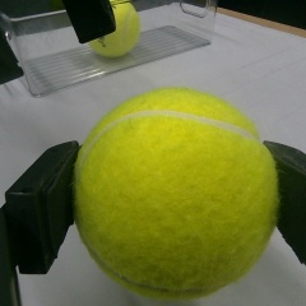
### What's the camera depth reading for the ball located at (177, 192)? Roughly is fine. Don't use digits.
five centimetres

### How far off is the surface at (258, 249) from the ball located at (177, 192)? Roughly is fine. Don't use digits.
three centimetres

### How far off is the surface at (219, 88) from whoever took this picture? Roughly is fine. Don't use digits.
twenty-eight centimetres

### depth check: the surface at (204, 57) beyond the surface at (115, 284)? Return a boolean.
true

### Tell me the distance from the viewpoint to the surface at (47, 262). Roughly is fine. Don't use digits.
seven centimetres

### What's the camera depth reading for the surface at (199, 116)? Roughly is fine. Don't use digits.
six centimetres

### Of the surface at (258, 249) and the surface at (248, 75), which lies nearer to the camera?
the surface at (258, 249)

